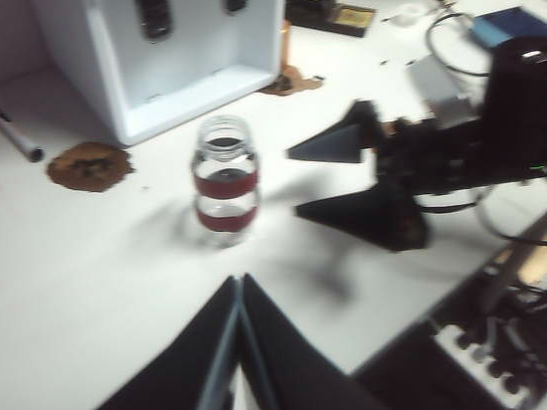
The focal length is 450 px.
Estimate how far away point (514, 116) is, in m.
0.321
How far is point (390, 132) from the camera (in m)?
0.400
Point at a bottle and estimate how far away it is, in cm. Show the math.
Position in the image: (225, 165)
Endpoints: (194, 181), (258, 180)
Apparent size = √((258 − 194)² + (181 − 180)²) = 64 px
Physical size ≈ 5.7 cm
Depth = focal length × physical size ÷ apparent size = 450 × 5.7 ÷ 64 = 40.1 cm
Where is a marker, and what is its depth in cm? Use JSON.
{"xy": [31, 150], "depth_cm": 55.8}
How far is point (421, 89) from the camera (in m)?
0.320
